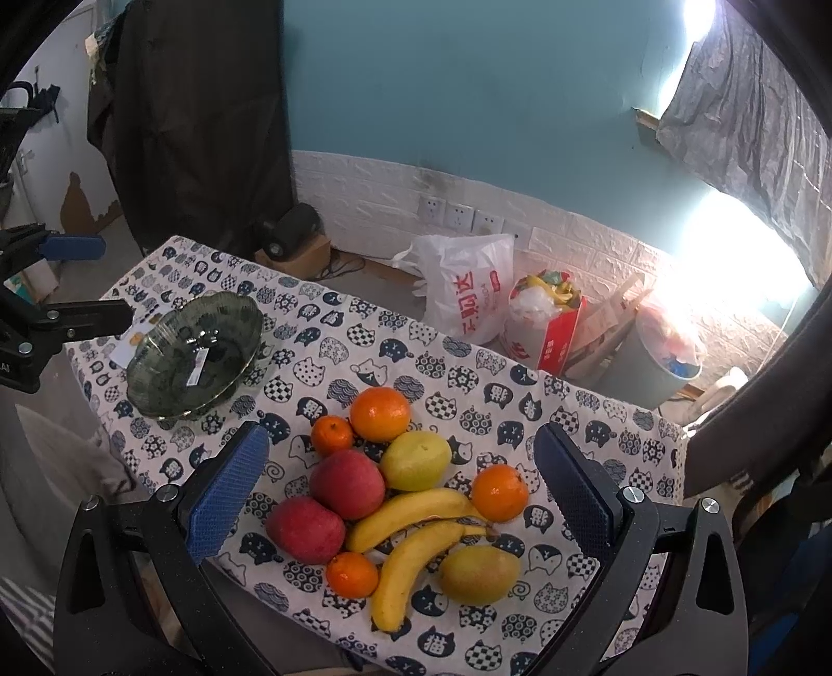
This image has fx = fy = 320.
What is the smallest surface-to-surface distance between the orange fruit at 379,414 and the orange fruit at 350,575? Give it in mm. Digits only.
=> 125
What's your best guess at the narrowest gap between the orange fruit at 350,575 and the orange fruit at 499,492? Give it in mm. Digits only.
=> 120
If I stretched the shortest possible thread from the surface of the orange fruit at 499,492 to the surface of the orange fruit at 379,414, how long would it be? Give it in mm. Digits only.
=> 93
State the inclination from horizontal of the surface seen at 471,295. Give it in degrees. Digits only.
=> 59
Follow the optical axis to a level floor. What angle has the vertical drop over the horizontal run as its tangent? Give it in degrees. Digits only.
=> 51
